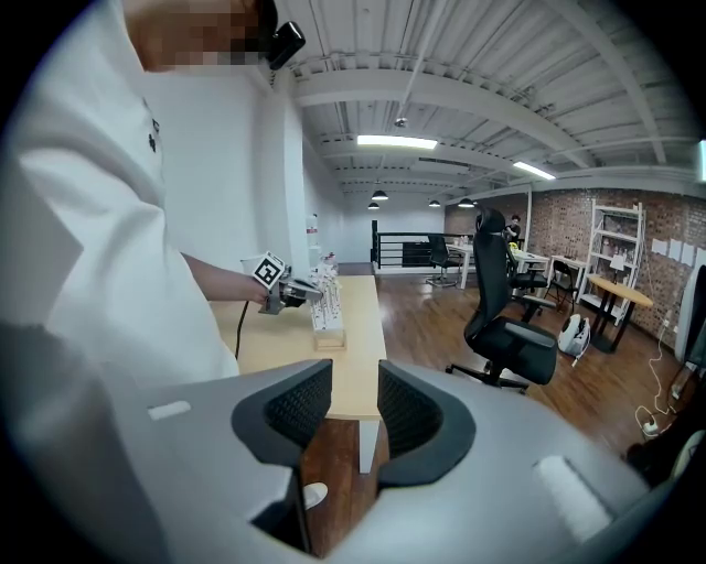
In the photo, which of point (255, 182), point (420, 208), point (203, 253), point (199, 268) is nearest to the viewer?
point (199, 268)

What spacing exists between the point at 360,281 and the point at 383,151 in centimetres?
322.3

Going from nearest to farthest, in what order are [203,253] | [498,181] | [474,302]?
1. [203,253]
2. [474,302]
3. [498,181]

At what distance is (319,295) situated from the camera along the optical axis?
0.447 metres

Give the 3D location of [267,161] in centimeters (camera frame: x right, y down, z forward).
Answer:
(-77.3, -104.1, 119.0)

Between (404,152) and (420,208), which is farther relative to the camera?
(420,208)

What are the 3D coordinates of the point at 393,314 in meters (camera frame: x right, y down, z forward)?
(0.483, 0.448, 2.091)

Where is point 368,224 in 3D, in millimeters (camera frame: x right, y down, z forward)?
(430, -1775, 5181)

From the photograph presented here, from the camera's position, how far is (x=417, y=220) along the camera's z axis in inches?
201.96

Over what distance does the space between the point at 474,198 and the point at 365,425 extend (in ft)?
20.504

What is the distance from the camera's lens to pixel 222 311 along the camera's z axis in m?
0.695

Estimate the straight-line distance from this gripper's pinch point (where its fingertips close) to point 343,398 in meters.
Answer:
0.305

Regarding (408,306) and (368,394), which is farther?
(408,306)

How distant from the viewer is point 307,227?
2051 millimetres

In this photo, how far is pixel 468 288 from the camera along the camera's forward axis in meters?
2.727

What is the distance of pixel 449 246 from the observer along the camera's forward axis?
2922 mm

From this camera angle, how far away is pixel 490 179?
3400 millimetres

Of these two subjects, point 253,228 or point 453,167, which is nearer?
point 253,228

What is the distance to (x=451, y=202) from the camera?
4.749 meters

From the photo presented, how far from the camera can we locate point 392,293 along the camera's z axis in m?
2.745

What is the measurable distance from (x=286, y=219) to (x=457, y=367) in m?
1.867

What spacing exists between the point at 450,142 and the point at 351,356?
396.0 centimetres

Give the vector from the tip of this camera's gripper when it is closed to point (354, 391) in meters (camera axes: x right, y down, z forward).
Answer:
(0.005, 0.205, 0.236)

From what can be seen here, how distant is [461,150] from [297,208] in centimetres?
344.9

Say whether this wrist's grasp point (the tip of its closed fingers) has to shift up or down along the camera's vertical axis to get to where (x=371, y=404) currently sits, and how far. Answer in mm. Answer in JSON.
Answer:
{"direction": "down", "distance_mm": 215}

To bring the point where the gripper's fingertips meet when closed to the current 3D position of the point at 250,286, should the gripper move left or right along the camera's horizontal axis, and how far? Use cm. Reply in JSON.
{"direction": "left", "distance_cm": 26.0}

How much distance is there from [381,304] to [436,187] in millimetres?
4576
